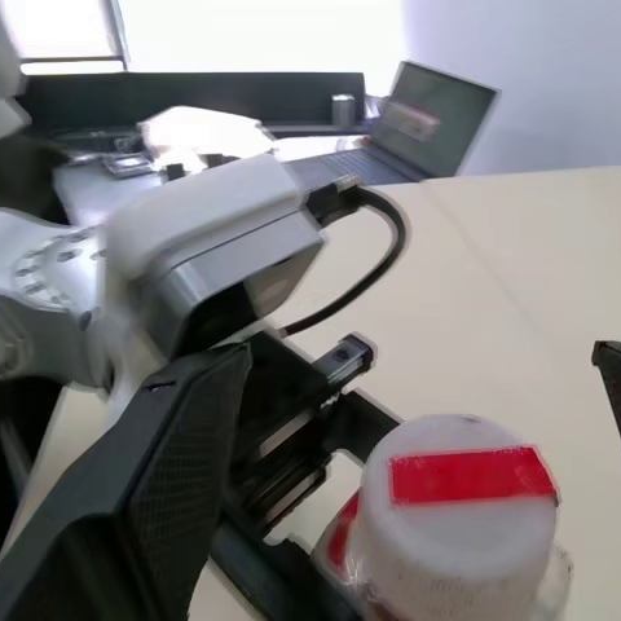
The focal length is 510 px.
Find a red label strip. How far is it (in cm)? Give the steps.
Location: (502, 472)
Opposite edges: (389, 479), (547, 472)
Size in the image = sqrt((547 - 389)**2 + (479 - 472)**2) = 158 px
Real size ~ 3.2 cm
Depth = focal length * real size / size in the image = 510 * 3.2 / 158 = 10.3 cm
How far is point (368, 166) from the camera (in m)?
1.05
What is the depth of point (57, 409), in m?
0.37
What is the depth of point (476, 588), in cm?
9.1
